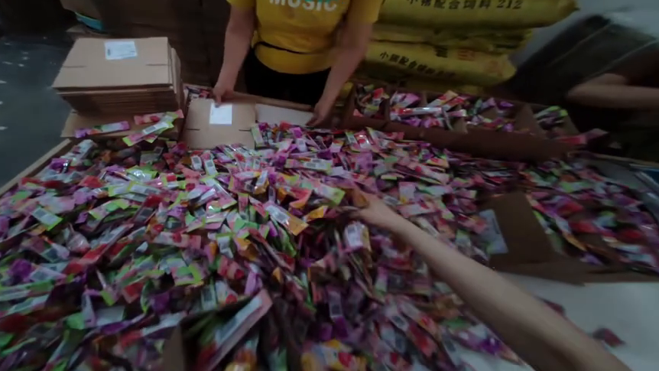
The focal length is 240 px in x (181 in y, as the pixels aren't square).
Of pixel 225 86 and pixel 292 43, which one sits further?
pixel 225 86

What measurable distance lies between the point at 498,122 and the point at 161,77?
935mm

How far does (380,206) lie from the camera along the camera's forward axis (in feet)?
1.669

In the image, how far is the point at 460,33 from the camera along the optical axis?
1246 millimetres

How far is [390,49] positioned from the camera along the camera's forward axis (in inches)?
48.74

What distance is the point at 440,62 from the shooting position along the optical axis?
1.380m

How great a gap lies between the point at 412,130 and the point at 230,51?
668mm

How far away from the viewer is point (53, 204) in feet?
1.297

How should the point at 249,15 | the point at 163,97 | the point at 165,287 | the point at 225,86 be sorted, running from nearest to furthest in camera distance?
1. the point at 165,287
2. the point at 163,97
3. the point at 249,15
4. the point at 225,86

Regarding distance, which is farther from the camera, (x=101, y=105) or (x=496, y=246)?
(x=496, y=246)

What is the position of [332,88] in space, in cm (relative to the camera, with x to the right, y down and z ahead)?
(1.4, -40.3, 72.5)

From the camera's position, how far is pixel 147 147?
0.552m

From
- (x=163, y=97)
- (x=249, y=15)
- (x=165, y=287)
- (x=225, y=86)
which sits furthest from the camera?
(x=225, y=86)

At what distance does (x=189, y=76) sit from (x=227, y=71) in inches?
44.21

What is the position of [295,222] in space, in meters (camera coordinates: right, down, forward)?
(-0.064, 0.085, 0.451)

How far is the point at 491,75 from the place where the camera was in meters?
1.505

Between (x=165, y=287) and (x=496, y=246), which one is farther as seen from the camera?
(x=496, y=246)

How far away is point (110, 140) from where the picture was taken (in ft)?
1.788

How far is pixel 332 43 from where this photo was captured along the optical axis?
65.0cm

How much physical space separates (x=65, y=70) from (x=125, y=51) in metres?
0.157

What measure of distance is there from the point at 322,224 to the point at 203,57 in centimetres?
165.8

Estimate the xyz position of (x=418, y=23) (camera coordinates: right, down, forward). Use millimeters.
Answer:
(424, -1011, 1104)

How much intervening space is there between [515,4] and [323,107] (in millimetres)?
1088
